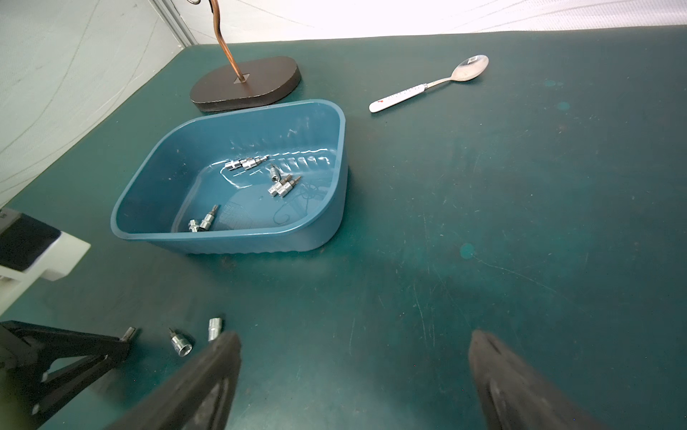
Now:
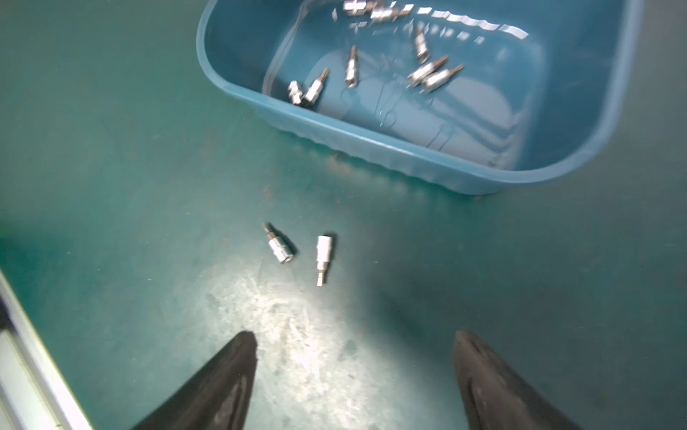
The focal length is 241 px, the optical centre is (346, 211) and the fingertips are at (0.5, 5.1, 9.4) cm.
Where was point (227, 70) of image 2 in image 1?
[137, 227]
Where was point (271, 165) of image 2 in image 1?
[179, 284]
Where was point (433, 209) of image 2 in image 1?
[294, 269]
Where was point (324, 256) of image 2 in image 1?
[214, 334]
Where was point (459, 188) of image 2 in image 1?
[306, 247]
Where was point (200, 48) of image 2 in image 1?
[113, 220]
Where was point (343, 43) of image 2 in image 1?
[229, 187]
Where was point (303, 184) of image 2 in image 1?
[203, 288]
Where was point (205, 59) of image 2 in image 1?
[115, 224]
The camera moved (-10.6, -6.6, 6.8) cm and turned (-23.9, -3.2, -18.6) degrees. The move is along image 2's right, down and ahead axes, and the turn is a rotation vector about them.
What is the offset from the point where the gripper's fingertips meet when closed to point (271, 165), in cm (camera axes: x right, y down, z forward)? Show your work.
In image 1: (179, 284)
Lens distortion: small
Without the rotation = (179, 284) rotated by (23.9, 3.2, 18.6) degrees = (199, 129)
Parallax in x = 199 - 271 = -72 px
Pixels from centre = 199 - 346 = -147 px
Depth = (focal length * move right - pixels from centre * move ahead) / parallax = (241 * (-10.6) - (-147) * 6.8) / (-72) = (-2554.6 - (-999.6)) / (-72) = -1555 / (-72) = 21.6 cm
Right of the camera ≈ -6.8 cm
Down from the camera ≈ -3.9 cm
Offset = (right, down, depth) - fingertips = (-6.8, -3.9, 21.6) - (0.5, 5.1, 9.4) = (-7.3, -9.0, 12.2) cm
If I closed now, would that point be between the fingertips? no
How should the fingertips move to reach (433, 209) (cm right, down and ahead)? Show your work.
In image 1: (294, 269)
Lens distortion: small
Without the rotation = (294, 269) rotated by (23.9, 3.2, 18.6) degrees = (309, 151)
Parallax in x = 309 - 433 = -124 px
Pixels from centre = 309 - 346 = -37 px
Depth = (focal length * move right - pixels from centre * move ahead) / parallax = (241 * (-10.6) - (-37) * 6.8) / (-124) = (-2554.6 - (-251.6)) / (-124) = -2303 / (-124) = 18.6 cm
Right of the camera = (x - centre x) * depth / focal length = (433 - 346) * 18.6 / 241 = 6.7 cm
Down from the camera = (y - centre y) * depth / focal length = (209 - 211) * 18.6 / 241 = -0.2 cm
Offset = (right, down, depth) - fingertips = (6.7, -0.2, 18.6) - (0.5, 5.1, 9.4) = (6.2, -5.3, 9.2) cm
If I closed now, would that point be between the fingertips? no
